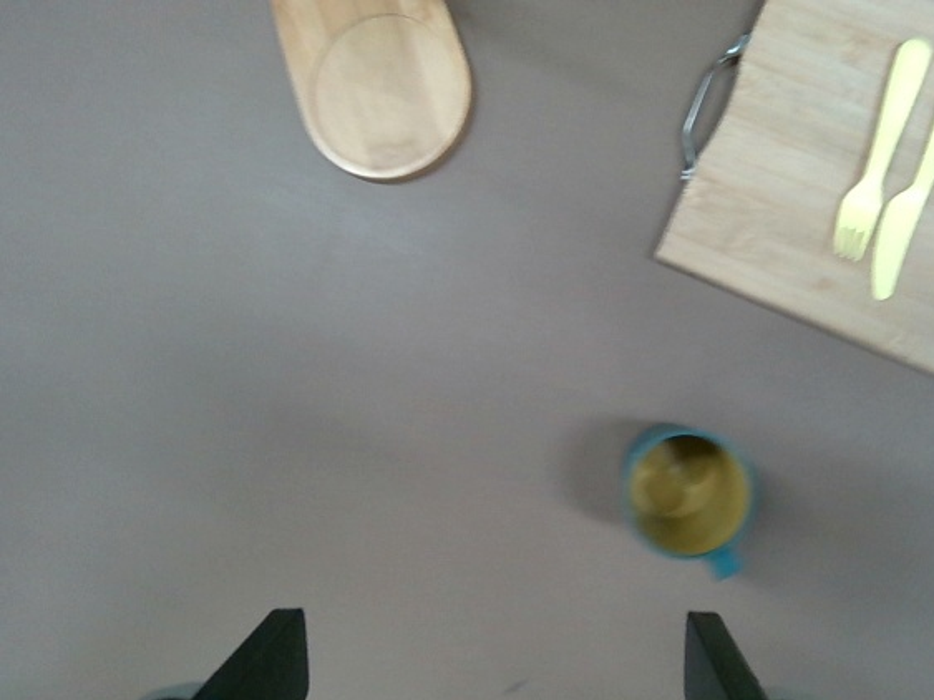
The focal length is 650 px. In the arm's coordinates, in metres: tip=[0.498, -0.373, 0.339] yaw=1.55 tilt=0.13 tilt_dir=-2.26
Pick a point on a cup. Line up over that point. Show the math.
Cup: at (689, 495)
Spot straight below the gripper: (568, 478)
Offset right in the picture ≈ 0.094 m
Offset up in the picture ≈ -0.014 m
Picture right, in the arm's axes = (cos(yaw), sin(yaw)) = (cos(1.55), sin(1.55)) = (0.021, 1.000)
Picture up, in the arm's axes = (-sin(yaw), cos(yaw)) = (-1.000, 0.021)
Move = offset right * picture right + offset up * picture up = 0.094 * (0.021, 1.000) + (-0.014) * (-1.000, 0.021) = (0.016, 0.094) m
Goal = tip + move = (0.498, -0.373) + (0.016, 0.094) = (0.514, -0.279) m
Distance to move = sqrt(0.016^2 + 0.094^2) = 0.095 m
Lined up before moving (within 0.02 m)? 0.095 >= 0.02, so no
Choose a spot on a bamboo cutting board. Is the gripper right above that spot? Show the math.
Bamboo cutting board: at (782, 198)
Spot straight below the gripper: (568, 478)
Offset right in the picture ≈ 0.164 m
Offset up in the picture ≈ 0.206 m
Picture right, in the arm's axes = (cos(yaw), sin(yaw)) = (cos(1.55), sin(1.55)) = (0.021, 1.000)
Picture up, in the arm's axes = (-sin(yaw), cos(yaw)) = (-1.000, 0.021)
Move = offset right * picture right + offset up * picture up = 0.164 * (0.021, 1.000) + 0.206 * (-1.000, 0.021) = (-0.203, 0.168) m
Goal = tip + move = (0.498, -0.373) + (-0.203, 0.168) = (0.295, -0.205) m
Distance to move = sqrt((-0.203)^2 + 0.168^2) = 0.264 m
Lined up (within 0.02 m)? 0.264 >= 0.02, so no
